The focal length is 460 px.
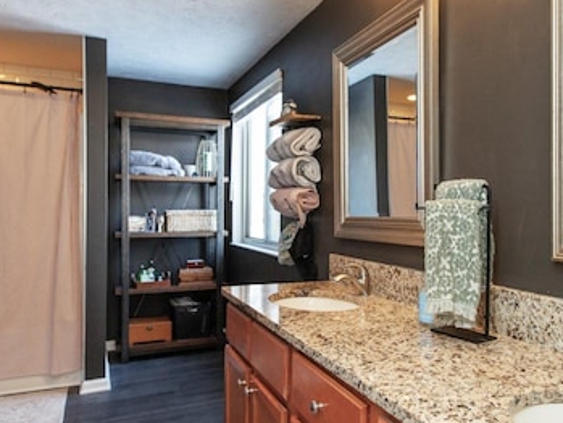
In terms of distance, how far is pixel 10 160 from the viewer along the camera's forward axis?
123 inches

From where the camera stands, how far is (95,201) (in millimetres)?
3098

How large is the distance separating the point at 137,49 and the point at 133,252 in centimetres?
164

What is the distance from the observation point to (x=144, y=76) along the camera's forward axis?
396 centimetres

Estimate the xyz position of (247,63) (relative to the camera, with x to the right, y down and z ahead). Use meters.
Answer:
(-0.24, -1.10, 3.54)

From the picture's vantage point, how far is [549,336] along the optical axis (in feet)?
3.49

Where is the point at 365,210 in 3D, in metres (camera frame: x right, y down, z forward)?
(0.37, 0.00, 1.96)

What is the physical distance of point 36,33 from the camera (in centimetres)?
306

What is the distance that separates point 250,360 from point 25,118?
243cm

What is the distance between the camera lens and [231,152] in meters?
4.19

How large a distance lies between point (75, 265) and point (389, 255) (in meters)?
2.29

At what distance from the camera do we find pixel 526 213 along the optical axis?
1.17 meters

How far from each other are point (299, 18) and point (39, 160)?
1905 mm

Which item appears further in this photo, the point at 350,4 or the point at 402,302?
the point at 350,4

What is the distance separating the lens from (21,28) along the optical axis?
2994mm

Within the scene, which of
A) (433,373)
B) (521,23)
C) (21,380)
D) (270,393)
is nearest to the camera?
(433,373)

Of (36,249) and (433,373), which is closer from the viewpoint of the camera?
(433,373)

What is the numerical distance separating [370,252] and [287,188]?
76cm

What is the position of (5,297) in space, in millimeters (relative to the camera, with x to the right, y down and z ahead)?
(-1744, 560, 3062)

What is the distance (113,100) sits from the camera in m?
4.00

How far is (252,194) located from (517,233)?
2.88m

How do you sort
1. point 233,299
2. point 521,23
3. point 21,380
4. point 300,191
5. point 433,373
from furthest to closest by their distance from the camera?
point 21,380
point 300,191
point 233,299
point 521,23
point 433,373

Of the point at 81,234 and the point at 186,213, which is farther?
the point at 186,213
